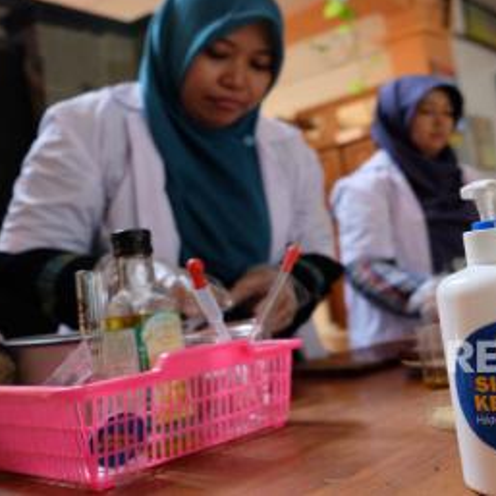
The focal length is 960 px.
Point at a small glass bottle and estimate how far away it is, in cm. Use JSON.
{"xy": [139, 305], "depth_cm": 87.8}
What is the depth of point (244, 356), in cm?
89.9
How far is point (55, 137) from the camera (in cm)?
122.2
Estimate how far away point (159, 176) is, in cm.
128.6
